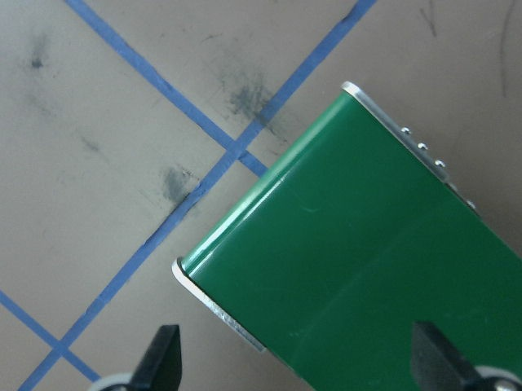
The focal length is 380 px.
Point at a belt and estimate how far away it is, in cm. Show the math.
Position in the image: (367, 244)
Edges: (300, 376), (467, 201)
Size in the image = sqrt((467 - 300)**2 + (376 - 201)**2) = 242 px
Actual size ~ 15.0 cm
Distance from the camera = focal length * actual size / size in the image = 380 * 15.0 / 242 = 23.6 cm
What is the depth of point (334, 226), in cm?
22.7
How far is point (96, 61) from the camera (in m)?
0.294
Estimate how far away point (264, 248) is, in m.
0.232
